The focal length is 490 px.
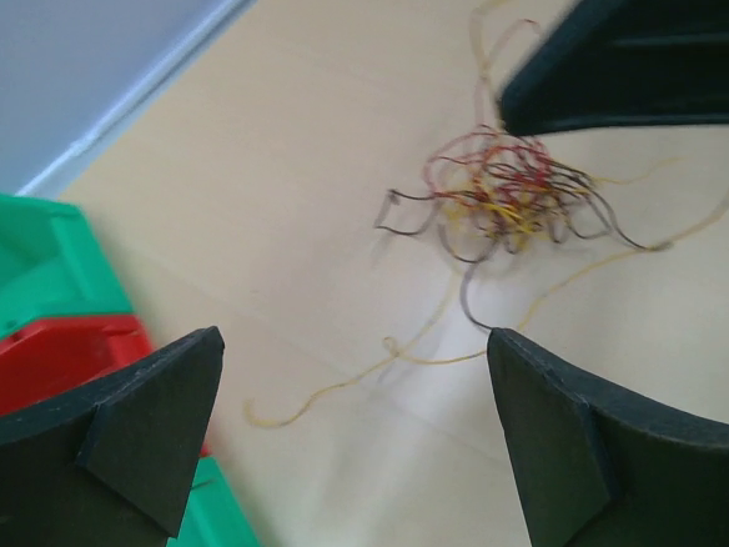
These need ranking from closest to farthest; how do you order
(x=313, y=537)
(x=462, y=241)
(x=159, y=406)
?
(x=159, y=406) → (x=313, y=537) → (x=462, y=241)

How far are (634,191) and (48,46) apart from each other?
20.37 inches

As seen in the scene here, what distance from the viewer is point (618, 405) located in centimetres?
8.5

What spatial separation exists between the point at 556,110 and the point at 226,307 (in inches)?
11.85

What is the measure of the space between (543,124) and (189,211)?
35.0 cm

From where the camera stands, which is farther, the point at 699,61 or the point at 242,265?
the point at 242,265

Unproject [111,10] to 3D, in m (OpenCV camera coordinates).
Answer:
(-0.234, -0.243, 0.457)

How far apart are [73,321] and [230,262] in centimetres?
12.4

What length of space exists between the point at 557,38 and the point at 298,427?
285 millimetres

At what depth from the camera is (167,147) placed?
0.47 meters

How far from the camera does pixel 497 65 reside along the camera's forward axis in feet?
1.61

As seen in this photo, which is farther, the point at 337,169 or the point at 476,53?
the point at 476,53

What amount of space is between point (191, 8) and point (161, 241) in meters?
0.28

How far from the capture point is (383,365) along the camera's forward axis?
35.7 centimetres

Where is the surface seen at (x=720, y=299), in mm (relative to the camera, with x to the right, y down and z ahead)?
(273, 20, 365)

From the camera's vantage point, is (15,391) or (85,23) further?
(85,23)

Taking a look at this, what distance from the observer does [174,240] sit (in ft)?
1.37

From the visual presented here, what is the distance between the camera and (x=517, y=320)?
36.7cm

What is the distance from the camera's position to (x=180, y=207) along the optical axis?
0.43 metres

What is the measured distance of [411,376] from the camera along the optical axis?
0.35m

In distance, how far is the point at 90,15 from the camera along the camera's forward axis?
44.2 cm

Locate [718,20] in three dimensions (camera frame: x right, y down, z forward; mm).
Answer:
(95, -68, 130)

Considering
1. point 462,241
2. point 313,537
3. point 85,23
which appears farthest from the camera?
point 85,23
